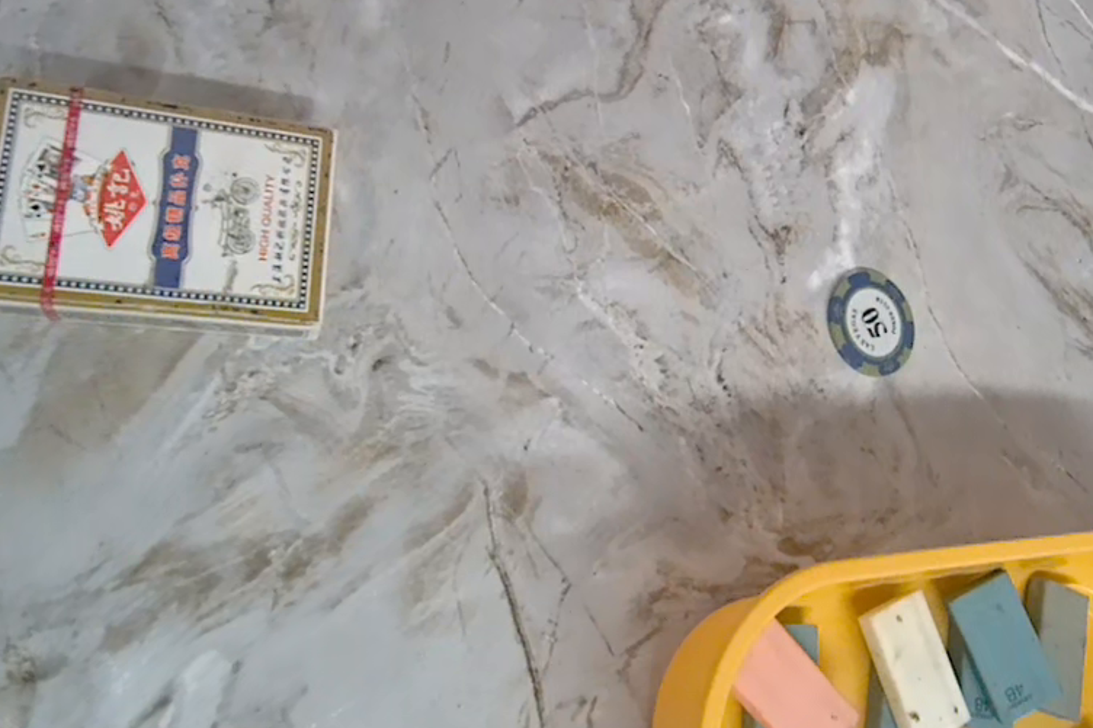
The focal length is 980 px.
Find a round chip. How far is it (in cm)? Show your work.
Position in the image: (866, 317)
Endpoints: (845, 273), (894, 371)
Size in pixels = sqrt((894 - 845)**2 + (371 - 273)**2) = 110 px
Real size ~ 4.1 cm
Depth = focal length * real size / size in pixels = 980 * 4.1 / 110 = 36.5 cm
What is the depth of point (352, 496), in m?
0.295
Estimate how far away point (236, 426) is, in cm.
28.8
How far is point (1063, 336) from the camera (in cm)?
43.1
